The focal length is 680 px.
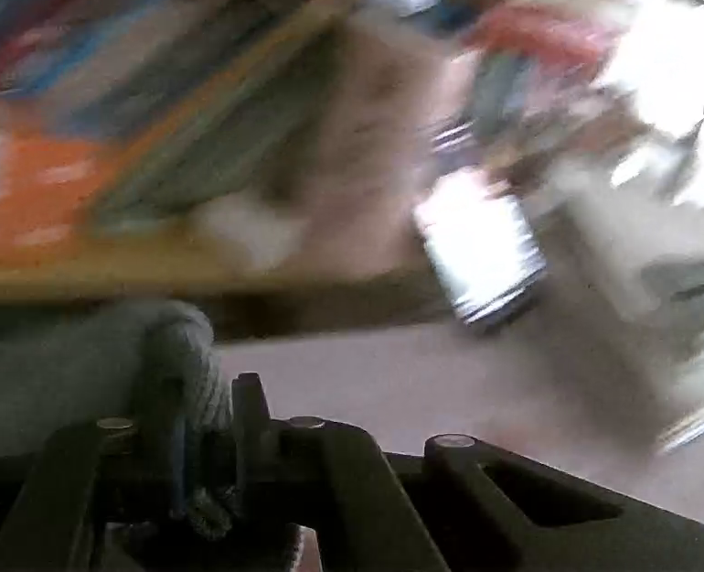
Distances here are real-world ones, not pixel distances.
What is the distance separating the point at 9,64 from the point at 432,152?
0.265 m

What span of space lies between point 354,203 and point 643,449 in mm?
276

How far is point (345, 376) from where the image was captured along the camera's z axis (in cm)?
41.9

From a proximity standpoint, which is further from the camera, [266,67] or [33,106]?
[266,67]

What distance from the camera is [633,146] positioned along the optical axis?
627 millimetres

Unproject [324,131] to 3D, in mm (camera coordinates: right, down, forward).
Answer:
(-17, -102, 444)

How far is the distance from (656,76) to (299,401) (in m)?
0.517

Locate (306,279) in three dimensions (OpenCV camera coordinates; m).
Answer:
(-0.030, -0.004, 0.451)

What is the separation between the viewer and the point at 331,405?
39.3cm

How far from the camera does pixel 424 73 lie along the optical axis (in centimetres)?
39.6

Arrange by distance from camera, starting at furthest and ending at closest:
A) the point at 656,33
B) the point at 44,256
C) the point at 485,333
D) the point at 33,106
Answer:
the point at 656,33 > the point at 485,333 > the point at 44,256 > the point at 33,106

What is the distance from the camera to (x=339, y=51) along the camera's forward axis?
0.432m

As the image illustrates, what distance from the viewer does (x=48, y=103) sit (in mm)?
321

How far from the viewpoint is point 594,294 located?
515 millimetres

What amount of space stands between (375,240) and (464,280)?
0.098 meters

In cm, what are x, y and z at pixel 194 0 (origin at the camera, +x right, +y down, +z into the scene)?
(-9.0, -17.0, 37.5)

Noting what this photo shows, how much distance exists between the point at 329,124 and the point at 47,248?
19.7 cm

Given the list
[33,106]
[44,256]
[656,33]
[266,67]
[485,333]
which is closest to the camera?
[33,106]

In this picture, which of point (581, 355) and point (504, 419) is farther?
point (581, 355)

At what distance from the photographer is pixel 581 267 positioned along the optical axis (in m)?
0.522

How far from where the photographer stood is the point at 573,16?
559 mm

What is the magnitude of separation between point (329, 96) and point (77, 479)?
396 mm

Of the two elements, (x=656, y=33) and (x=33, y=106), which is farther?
(x=656, y=33)
